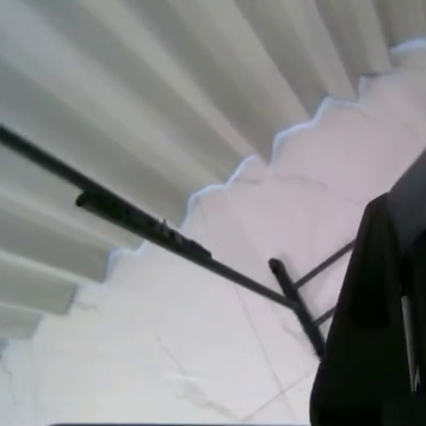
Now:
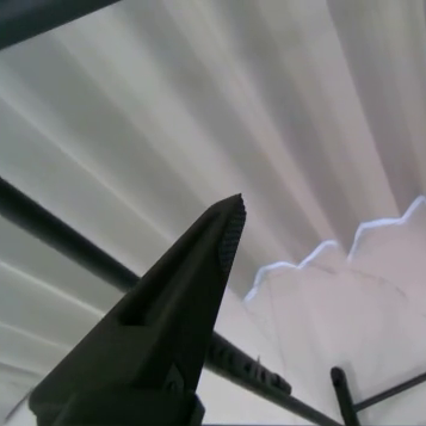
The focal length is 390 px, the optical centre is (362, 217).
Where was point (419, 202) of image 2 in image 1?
[326, 102]
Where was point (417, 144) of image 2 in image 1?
[307, 41]
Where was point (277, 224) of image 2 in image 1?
[191, 144]
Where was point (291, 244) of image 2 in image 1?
[212, 163]
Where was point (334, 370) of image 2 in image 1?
[272, 261]
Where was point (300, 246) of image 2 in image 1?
[221, 164]
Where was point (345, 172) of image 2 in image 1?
[244, 79]
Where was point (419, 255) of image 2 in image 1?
[334, 150]
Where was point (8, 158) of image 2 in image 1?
out of view
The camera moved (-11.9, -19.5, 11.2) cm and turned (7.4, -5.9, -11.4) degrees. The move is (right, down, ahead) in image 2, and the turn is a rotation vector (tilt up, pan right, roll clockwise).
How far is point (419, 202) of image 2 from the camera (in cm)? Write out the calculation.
Same point in image 1: (326, 102)
Lens distortion: small
Without the rotation = (326, 102) rotated by (-7.4, 5.9, 11.4) degrees = (384, 154)
Parallax in y = 154 − 202 = -48 px
Pixels from centre = 154 − 217 = -63 px
Depth = (focal length × move down − pixels from centre × move ahead) ÷ parallax = (390 × (-19.5) − (-63) × 11.2) ÷ (-48) = (-7605 − (-705.6)) ÷ (-48) = -6899.4 ÷ (-48) = 143.7 cm
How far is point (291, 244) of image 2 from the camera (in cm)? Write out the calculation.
Same point in image 1: (212, 163)
Lens distortion: small
Without the rotation = (212, 163) rotated by (-7.4, 5.9, 11.4) degrees = (266, 191)
Parallax in y = 191 − 244 = -53 px
Pixels from centre = 191 − 217 = -26 px
Depth = (focal length × move down − pixels from centre × move ahead) ÷ parallax = (390 × (-19.5) − (-26) × 11.2) ÷ (-53) = (-7605 − (-291.2)) ÷ (-53) = -7313.8 ÷ (-53) = 138.0 cm
